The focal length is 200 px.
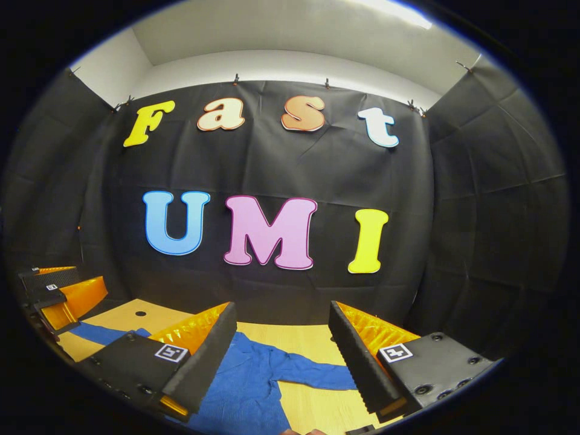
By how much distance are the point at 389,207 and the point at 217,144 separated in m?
0.817

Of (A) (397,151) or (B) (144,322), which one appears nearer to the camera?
(B) (144,322)

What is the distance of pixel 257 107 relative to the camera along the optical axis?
764mm

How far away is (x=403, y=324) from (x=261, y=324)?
77.5cm

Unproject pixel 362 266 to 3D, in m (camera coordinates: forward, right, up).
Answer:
(0.763, 0.313, -0.235)

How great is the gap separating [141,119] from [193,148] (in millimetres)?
477

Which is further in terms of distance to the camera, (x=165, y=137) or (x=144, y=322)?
(x=165, y=137)

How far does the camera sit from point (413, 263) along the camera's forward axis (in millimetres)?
780

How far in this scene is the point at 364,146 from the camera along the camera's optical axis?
30.91 inches

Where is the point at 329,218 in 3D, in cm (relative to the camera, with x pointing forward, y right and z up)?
(75.8, 15.7, -0.4)

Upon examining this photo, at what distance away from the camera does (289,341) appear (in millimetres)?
591

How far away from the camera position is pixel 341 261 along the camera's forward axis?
758 mm

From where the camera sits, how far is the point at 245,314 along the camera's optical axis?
730 mm

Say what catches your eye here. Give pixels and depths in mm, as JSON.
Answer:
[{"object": "wooden worktop", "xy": [313, 341], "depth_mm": 595}]

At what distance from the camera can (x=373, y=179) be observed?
0.779 metres

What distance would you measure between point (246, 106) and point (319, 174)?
1.679ft

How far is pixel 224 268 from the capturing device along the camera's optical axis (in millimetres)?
733

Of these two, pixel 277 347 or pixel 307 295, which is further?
pixel 307 295
